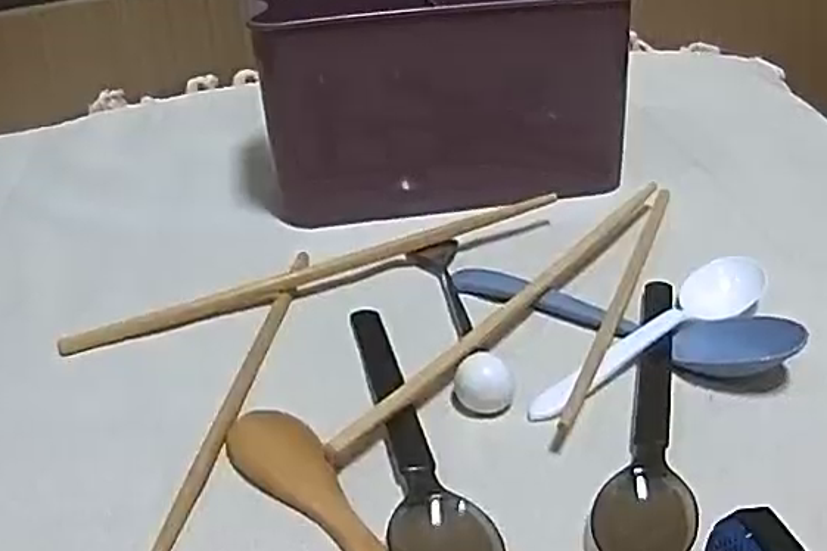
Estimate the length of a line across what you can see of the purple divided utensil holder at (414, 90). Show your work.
Actual size ~ 18.0 cm
Opposite edges: (264, 111), (627, 71)
Size in the image = sqrt((627 - 264)**2 + (111 - 71)**2) = 365 px
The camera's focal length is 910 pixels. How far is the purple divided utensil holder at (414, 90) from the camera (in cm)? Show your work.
Distance from the camera = focal length * actual size / size in the image = 910 * 18.0 / 365 = 44.9 cm
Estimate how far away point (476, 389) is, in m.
0.314
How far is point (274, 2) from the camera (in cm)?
46.8
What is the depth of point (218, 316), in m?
0.387
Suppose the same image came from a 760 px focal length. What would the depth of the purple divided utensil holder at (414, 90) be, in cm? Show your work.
Distance from the camera = focal length * actual size / size in the image = 760 * 18.0 / 365 = 37.5 cm
